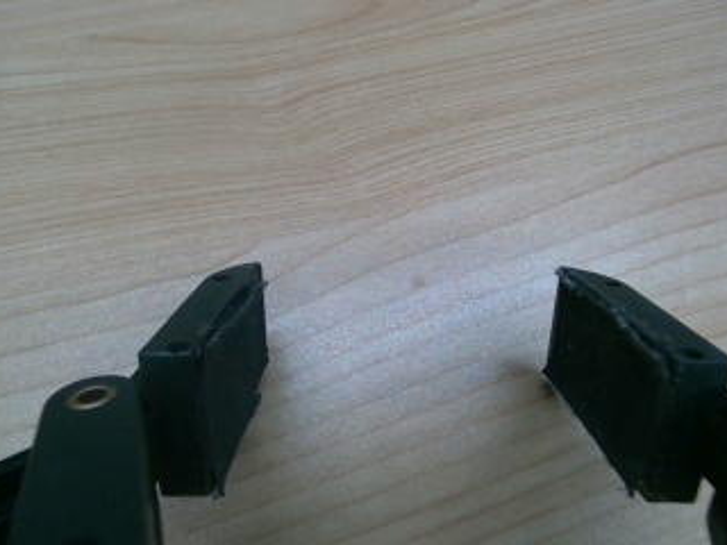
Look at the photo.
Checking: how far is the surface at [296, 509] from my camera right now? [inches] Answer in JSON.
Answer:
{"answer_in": 3.6}
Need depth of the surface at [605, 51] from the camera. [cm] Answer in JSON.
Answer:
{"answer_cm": 16.9}
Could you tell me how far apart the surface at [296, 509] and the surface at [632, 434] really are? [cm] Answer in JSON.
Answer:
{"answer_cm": 5.9}
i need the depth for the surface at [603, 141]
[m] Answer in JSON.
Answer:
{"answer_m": 0.146}
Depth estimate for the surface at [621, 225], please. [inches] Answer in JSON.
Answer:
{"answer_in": 5.1}
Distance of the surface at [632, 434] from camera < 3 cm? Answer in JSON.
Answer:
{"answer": false}
